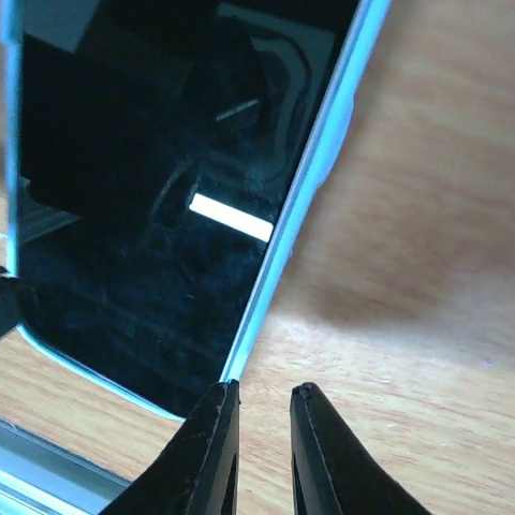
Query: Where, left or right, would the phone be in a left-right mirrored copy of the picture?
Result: Right
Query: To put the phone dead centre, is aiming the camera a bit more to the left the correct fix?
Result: Yes
